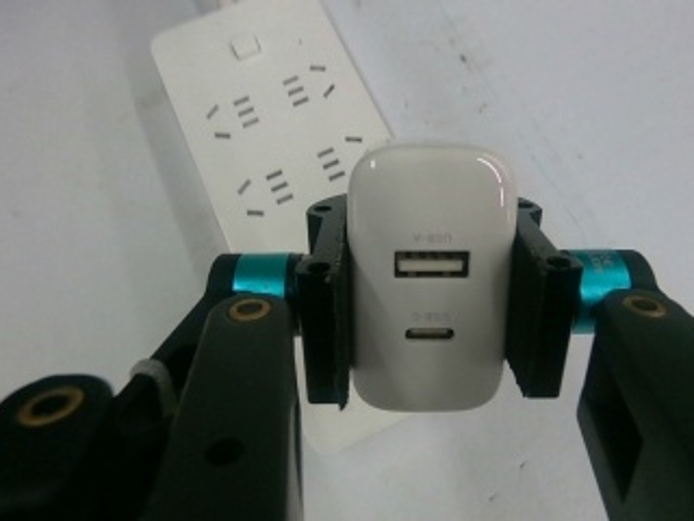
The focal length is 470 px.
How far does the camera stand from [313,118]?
0.22 metres

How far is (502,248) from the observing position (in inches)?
3.44

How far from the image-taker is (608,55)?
0.819ft

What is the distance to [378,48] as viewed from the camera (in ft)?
0.86

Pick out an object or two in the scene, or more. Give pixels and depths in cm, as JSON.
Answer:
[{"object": "white USB charger", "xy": [428, 276], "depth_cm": 8.8}, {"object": "strip", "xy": [280, 118], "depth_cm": 22.1}]

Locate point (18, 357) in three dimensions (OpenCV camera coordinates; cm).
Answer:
(-15.6, 4.6, 23.5)

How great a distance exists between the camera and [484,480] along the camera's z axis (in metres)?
0.20

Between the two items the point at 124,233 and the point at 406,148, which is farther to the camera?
the point at 124,233

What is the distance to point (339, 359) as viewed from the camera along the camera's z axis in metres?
0.08

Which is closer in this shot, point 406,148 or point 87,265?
point 406,148

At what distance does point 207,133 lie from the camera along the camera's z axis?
0.731 ft

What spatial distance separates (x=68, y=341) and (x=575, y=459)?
0.792 feet

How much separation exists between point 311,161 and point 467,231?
140mm

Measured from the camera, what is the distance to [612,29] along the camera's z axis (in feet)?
0.83

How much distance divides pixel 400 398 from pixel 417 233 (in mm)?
37

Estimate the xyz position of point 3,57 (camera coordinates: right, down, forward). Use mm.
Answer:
(-194, -115, 280)

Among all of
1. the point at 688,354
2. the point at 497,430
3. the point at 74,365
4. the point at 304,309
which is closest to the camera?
the point at 688,354

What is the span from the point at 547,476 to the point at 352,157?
0.17 metres
